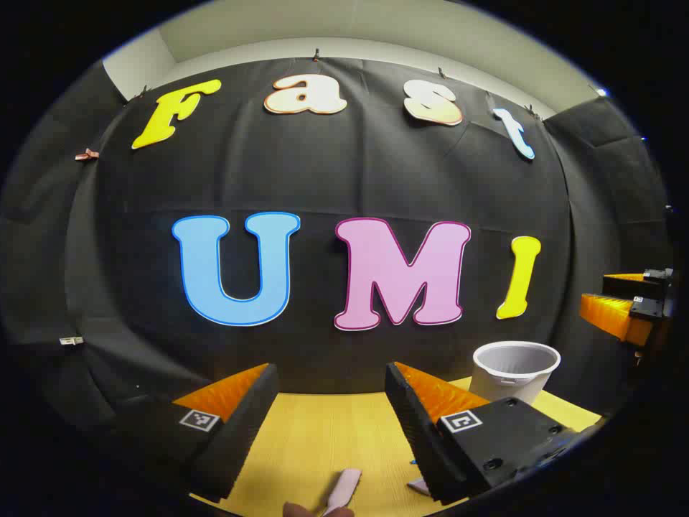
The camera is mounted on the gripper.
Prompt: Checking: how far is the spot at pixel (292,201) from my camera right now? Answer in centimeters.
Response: Approximately 42 centimeters.

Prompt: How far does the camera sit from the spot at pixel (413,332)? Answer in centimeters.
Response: Roughly 49 centimeters.

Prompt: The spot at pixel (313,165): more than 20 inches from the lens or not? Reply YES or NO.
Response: NO

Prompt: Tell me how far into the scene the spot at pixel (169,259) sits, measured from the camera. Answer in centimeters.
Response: It's roughly 39 centimeters from the lens.

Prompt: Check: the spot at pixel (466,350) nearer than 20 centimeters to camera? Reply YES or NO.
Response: NO

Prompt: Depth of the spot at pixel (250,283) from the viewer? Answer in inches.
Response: The spot at pixel (250,283) sits about 17 inches away.

